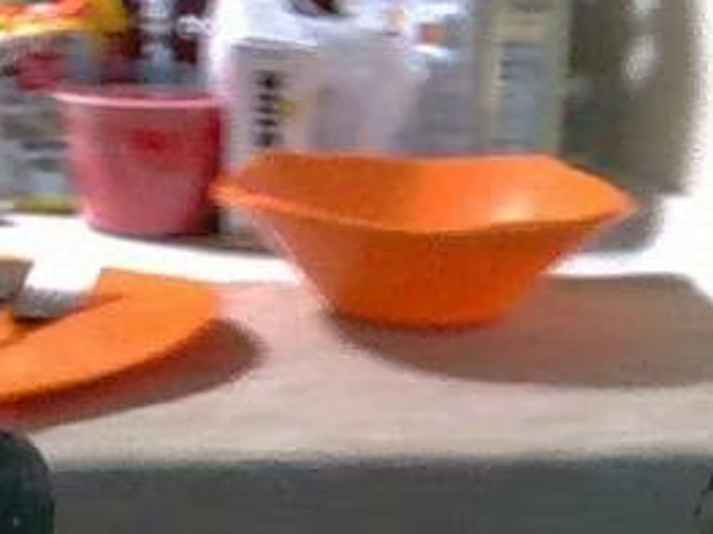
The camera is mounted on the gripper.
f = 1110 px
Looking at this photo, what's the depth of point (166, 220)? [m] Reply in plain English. Point (166, 220) has a depth from the camera of 0.633 m.
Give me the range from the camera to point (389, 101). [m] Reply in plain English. Along the camera's viewing axis, point (389, 101) is 0.630 m out.
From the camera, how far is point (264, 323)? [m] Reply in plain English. The z-distance from the camera to point (264, 323) is 0.469 m.
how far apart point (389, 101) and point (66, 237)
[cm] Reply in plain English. Taking depth into account, point (389, 101) and point (66, 237) are 20.0 cm apart.
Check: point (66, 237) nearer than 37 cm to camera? no
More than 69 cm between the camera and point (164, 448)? no
